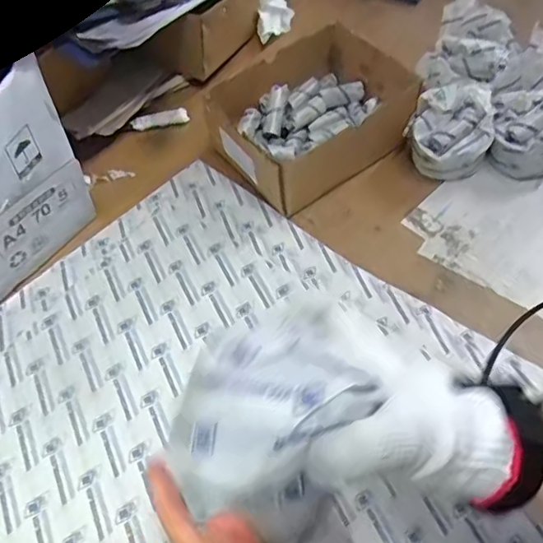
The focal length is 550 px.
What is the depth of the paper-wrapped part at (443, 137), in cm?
62.7
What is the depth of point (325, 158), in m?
0.61
